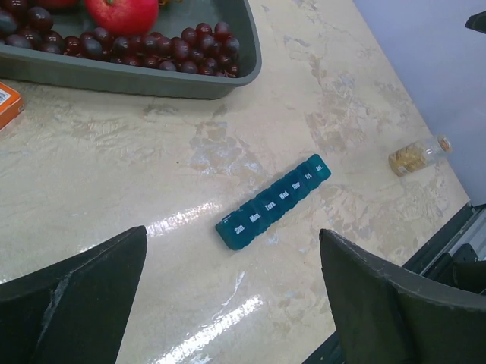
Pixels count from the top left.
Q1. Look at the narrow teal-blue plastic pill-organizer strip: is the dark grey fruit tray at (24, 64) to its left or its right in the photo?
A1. left

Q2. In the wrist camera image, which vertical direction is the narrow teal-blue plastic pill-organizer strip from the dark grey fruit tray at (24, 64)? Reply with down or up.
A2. down

